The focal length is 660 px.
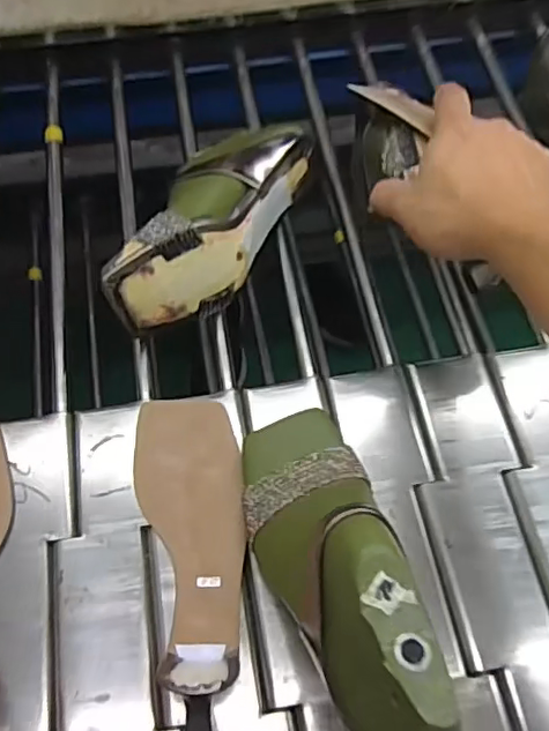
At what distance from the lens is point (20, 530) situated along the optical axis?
0.44m

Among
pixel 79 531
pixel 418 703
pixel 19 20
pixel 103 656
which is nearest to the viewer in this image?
pixel 418 703

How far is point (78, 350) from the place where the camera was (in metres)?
0.79

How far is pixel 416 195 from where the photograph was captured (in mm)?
439

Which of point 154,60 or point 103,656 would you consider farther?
point 154,60

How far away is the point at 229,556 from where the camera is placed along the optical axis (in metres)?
0.43

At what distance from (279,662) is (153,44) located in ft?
2.02

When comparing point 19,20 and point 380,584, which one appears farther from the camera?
point 19,20

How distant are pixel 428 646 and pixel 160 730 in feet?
0.62

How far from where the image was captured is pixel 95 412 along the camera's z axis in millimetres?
483

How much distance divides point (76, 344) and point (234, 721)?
0.52 m

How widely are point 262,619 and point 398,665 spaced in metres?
0.14

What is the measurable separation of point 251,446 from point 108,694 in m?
0.18

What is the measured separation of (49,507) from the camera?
44.8 centimetres

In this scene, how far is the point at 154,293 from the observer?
0.48 m

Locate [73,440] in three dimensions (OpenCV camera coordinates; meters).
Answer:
(-0.148, 0.057, 0.474)

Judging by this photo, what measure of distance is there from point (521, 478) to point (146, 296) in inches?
11.79

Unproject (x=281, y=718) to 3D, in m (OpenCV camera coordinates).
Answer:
(0.004, 0.217, 0.389)

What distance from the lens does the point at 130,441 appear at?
1.577 ft

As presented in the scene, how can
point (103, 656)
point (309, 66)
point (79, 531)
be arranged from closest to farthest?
point (103, 656) → point (79, 531) → point (309, 66)

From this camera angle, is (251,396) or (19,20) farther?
(19,20)

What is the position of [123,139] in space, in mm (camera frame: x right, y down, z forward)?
(-147, -214, 645)

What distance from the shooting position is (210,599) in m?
0.41
